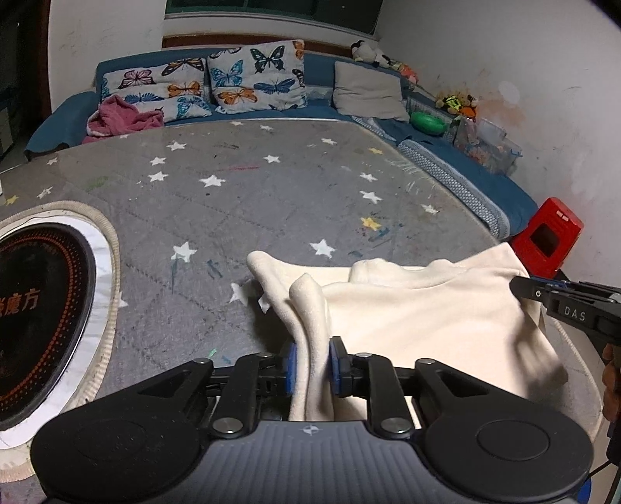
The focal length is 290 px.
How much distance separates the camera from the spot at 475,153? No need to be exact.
157 centimeters.
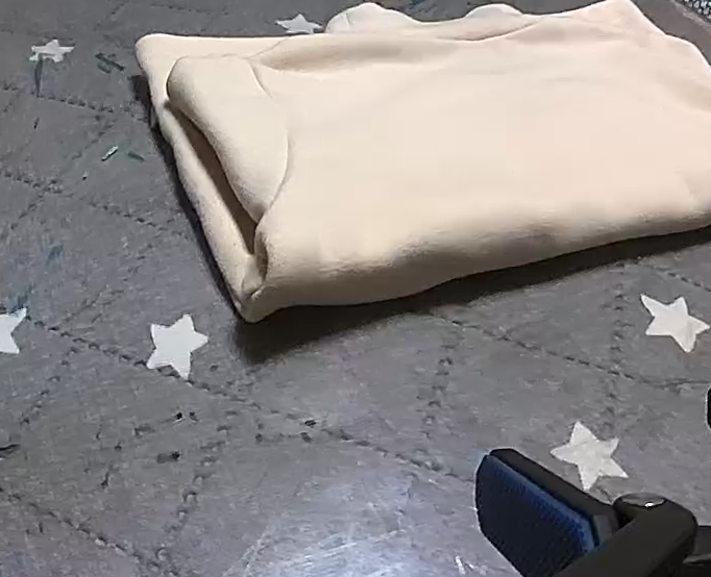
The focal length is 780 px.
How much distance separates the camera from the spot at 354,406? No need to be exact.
22 centimeters.
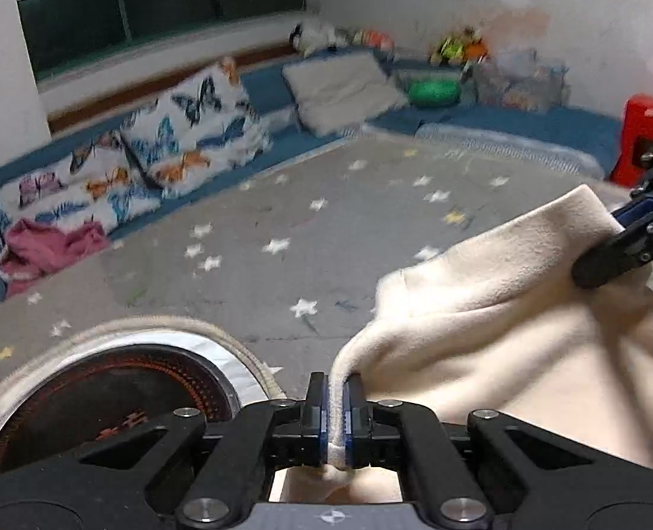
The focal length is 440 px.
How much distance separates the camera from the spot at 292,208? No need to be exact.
54 centimeters.
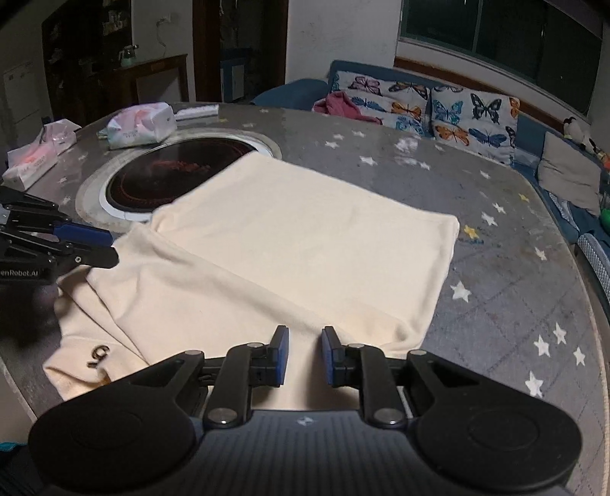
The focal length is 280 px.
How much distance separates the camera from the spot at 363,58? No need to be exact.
156 centimeters.
